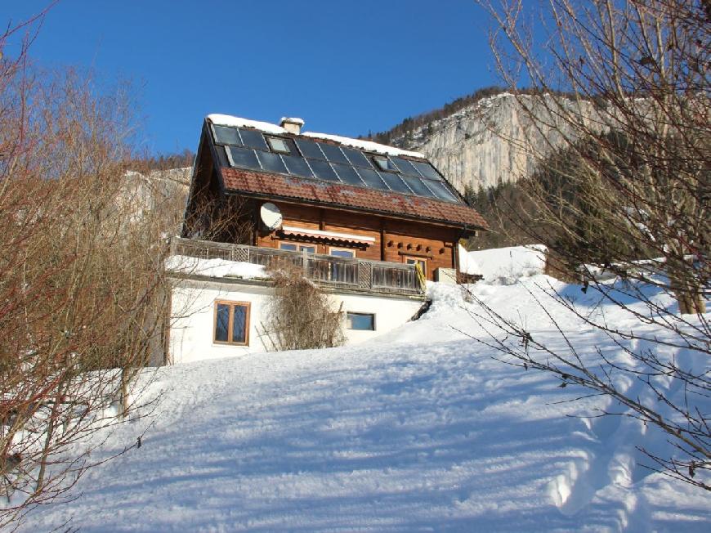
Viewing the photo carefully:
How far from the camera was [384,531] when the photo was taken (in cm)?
617

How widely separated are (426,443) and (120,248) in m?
7.23

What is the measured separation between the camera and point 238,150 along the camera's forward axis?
72.6 ft

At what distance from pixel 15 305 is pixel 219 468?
4171mm

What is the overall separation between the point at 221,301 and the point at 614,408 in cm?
1076

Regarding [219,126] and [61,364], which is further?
[219,126]

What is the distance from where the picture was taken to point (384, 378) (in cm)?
1023

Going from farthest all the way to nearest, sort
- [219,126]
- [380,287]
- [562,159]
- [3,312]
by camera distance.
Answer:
[219,126]
[380,287]
[562,159]
[3,312]

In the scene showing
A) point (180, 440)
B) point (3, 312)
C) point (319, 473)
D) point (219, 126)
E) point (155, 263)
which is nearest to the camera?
point (3, 312)

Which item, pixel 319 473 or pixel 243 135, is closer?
pixel 319 473

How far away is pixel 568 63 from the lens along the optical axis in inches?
168

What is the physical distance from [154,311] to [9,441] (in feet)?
22.6

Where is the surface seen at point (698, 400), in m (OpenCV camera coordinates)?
(3.93, 1.54, 7.82)

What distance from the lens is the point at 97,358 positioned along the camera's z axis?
32.4 ft

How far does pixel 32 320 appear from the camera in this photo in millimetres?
5434

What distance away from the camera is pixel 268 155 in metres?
22.4

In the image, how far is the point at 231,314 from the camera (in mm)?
16750

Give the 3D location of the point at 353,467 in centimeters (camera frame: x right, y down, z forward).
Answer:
(-2, 222, 755)

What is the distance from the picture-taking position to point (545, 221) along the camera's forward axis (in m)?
6.69

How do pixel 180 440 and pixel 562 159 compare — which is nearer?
pixel 562 159

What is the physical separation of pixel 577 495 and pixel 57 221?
255 inches

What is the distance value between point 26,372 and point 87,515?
3098 mm

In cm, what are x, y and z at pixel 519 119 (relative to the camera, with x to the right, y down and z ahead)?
(149, -134, 622)
